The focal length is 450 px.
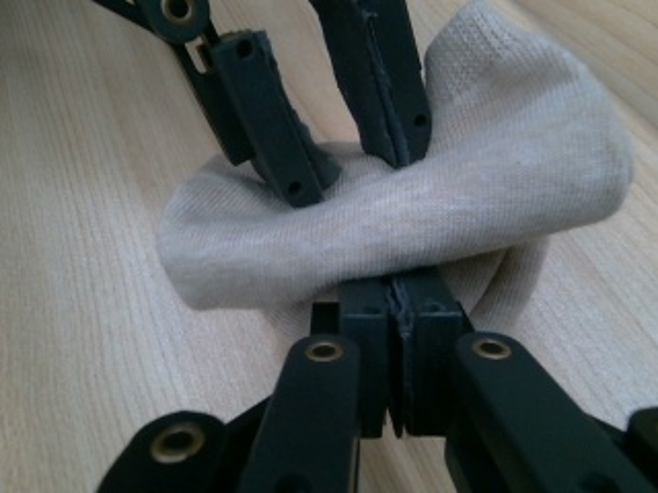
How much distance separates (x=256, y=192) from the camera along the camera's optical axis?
9.2cm

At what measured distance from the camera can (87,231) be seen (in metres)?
0.14

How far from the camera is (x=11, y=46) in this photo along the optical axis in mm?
181

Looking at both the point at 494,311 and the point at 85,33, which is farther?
the point at 85,33

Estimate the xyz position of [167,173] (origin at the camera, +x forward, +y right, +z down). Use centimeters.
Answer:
(14.4, -5.1, -2.3)

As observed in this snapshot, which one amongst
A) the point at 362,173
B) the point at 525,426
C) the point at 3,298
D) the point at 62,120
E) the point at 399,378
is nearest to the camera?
the point at 525,426

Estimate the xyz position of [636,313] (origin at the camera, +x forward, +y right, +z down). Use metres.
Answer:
(0.107, 0.076, 0.016)

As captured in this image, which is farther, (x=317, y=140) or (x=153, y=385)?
(x=317, y=140)

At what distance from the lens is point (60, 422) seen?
0.11m

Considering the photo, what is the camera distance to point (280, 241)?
0.241 ft

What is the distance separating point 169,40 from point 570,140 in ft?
0.22

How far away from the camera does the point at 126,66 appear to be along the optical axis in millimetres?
168

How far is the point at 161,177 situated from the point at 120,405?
0.07 meters

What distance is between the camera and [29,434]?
0.11 meters

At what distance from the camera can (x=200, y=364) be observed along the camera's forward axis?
11.5 cm

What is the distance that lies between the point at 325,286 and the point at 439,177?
0.03m

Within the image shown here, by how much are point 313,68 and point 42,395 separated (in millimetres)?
128

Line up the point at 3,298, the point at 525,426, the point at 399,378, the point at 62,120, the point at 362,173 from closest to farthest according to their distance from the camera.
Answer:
the point at 525,426 → the point at 399,378 → the point at 362,173 → the point at 3,298 → the point at 62,120

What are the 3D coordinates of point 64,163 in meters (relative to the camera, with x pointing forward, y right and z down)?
(0.151, -0.088, -0.028)

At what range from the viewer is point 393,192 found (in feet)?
0.25

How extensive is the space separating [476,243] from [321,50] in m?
0.12
